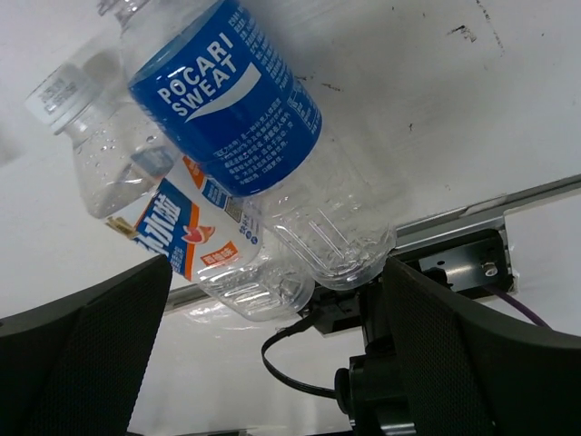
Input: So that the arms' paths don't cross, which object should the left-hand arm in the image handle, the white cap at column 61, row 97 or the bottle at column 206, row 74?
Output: the white cap
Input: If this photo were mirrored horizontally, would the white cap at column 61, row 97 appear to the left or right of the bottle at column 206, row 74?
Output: right
